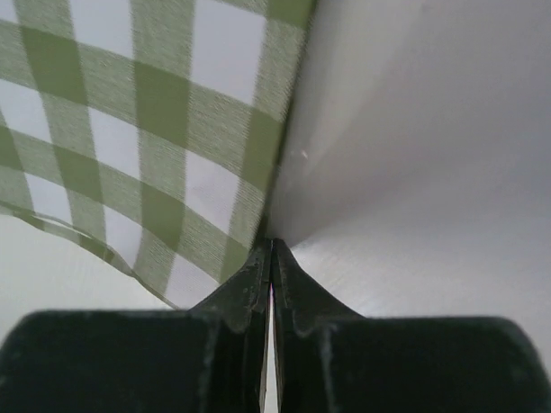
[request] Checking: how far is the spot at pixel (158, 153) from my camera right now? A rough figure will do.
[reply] About 15 cm
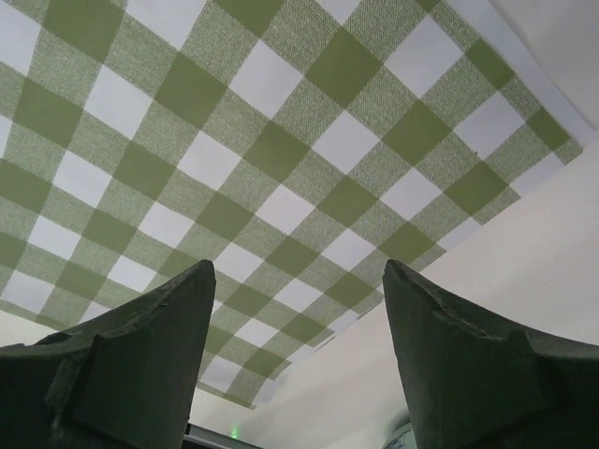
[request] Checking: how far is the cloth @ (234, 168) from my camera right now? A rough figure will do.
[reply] About 19 cm
